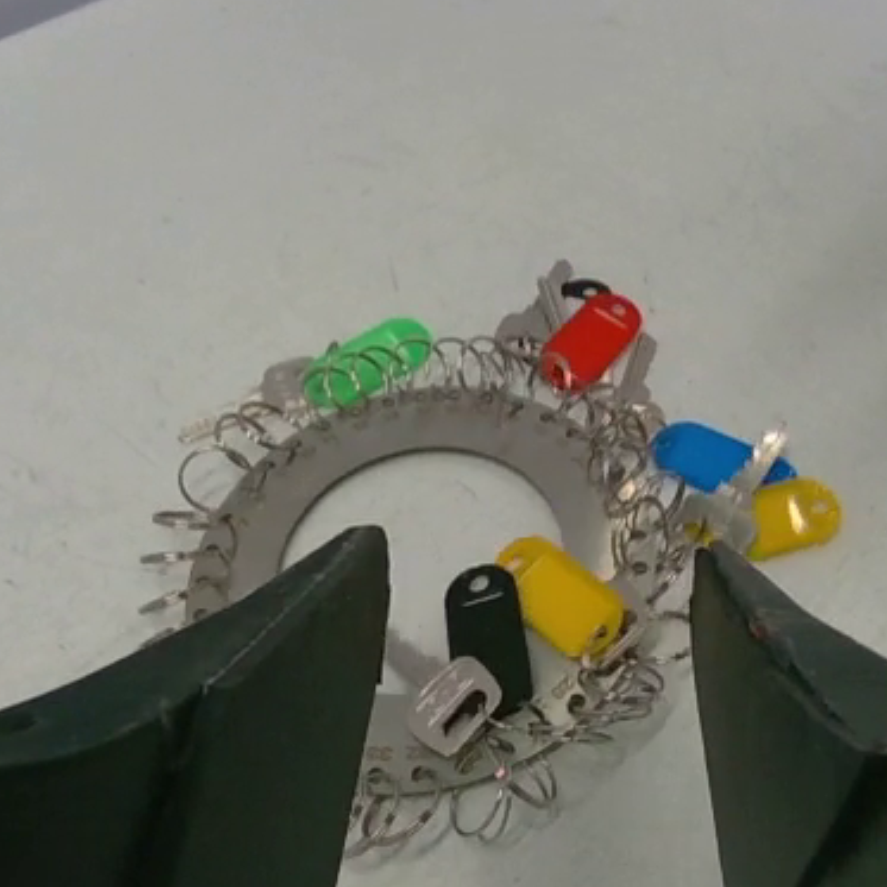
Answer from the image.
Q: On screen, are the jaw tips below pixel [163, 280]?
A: yes
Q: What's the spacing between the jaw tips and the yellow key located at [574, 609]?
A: around 115 mm
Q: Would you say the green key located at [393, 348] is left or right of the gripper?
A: left
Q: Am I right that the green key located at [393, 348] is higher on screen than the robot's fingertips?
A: yes
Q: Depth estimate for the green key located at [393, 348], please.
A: around 336 mm
